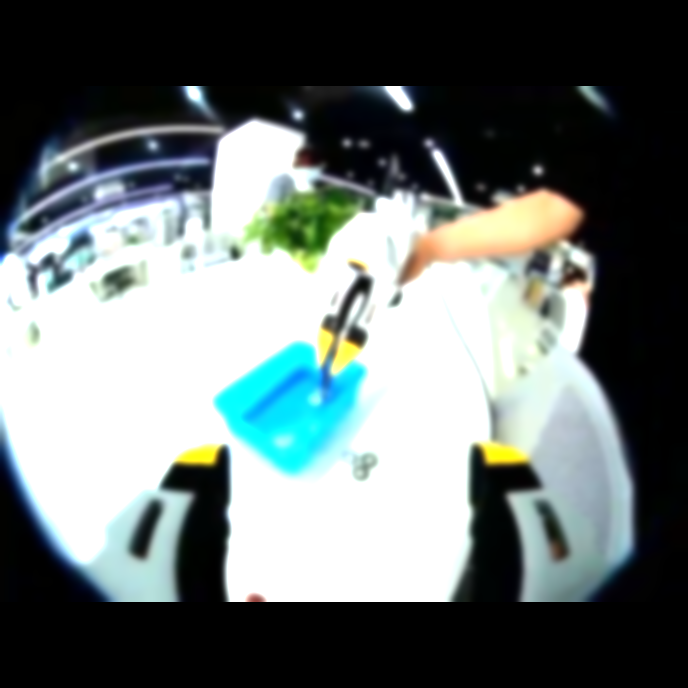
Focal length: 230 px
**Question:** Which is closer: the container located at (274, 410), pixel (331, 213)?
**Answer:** container located at (274, 410)

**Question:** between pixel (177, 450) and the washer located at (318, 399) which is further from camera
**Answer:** washer located at (318, 399)

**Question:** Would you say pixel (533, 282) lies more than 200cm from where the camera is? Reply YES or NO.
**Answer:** YES

